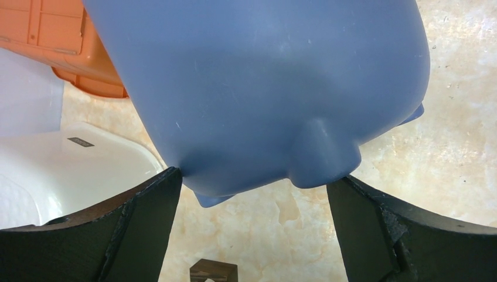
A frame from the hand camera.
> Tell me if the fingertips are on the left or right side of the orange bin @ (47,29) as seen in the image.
right
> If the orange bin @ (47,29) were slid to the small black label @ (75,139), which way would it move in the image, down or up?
down
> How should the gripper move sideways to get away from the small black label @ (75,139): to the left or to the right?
right
